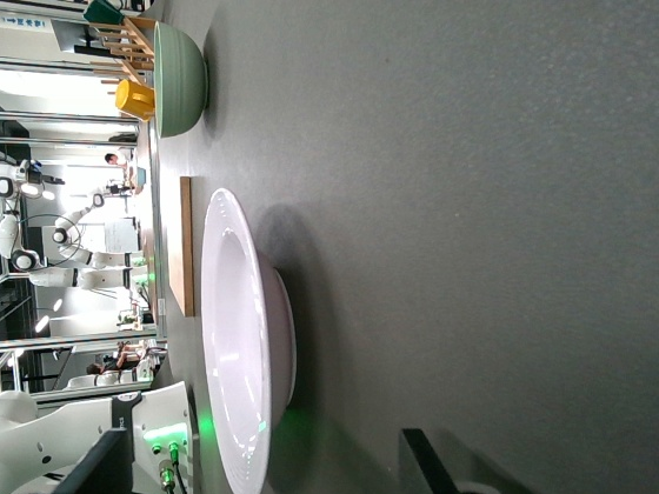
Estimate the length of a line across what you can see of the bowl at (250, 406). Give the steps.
Actual span ≈ 16.4 cm
Edge pixels: (236, 197), (262, 487)
Span in pixels = √((262 - 236)² + (487 - 197)²) = 291 px
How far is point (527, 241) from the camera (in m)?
0.117
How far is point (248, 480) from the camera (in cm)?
28.3
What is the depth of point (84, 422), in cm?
81.2
